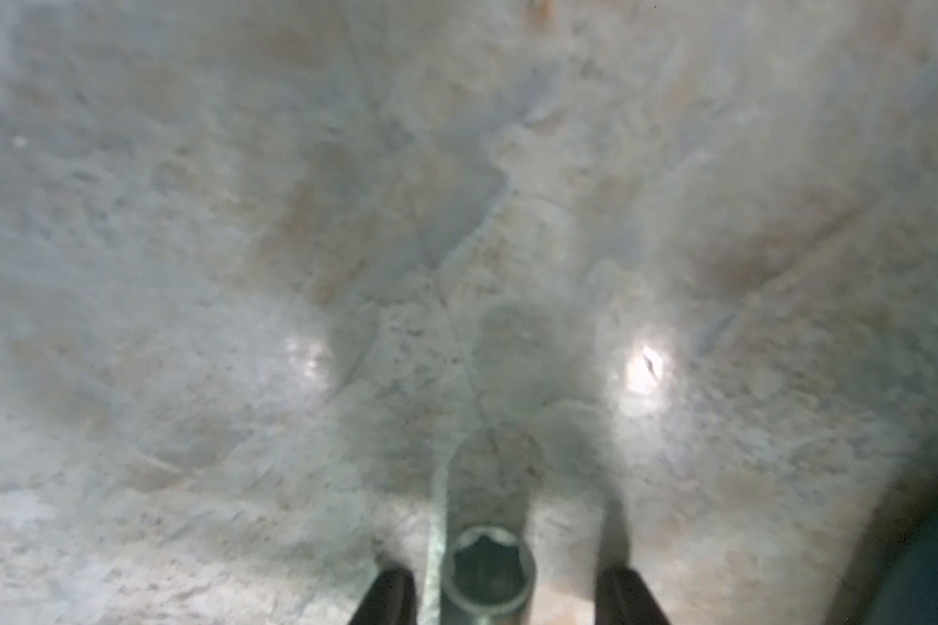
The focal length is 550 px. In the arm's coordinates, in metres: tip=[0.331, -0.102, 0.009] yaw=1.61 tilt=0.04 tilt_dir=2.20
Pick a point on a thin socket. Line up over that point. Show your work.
Thin socket: at (486, 568)
Going straight down, the gripper lands at: (508, 596)
Error right in the image ≈ -0.003 m
Error up in the image ≈ 0.015 m
Image right, in the arm's axes = (cos(yaw), sin(yaw)) = (cos(1.61), sin(1.61)) = (-0.039, 0.999)
Image up, in the arm's axes = (-sin(yaw), cos(yaw)) = (-0.999, -0.039)
Move = error right × image right + error up × image up = -0.003 × (-0.039, 0.999) + 0.015 × (-0.999, -0.039) = (-0.015, -0.004) m
Target = tip + move = (0.331, -0.102) + (-0.015, -0.004) = (0.316, -0.106) m
Distance to move = √((-0.015)² + (-0.004)²) = 0.016 m
Already lined up (within 0.02 m)? 0.016 < 0.02, so yes
